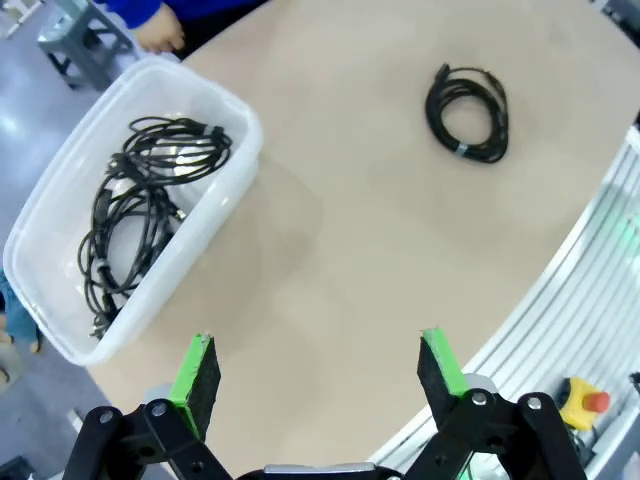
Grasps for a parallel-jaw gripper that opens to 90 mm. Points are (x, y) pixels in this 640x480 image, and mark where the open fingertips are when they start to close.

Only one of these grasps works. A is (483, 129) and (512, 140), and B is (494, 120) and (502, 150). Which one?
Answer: A

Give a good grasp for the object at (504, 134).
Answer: [[420, 113], [447, 115]]

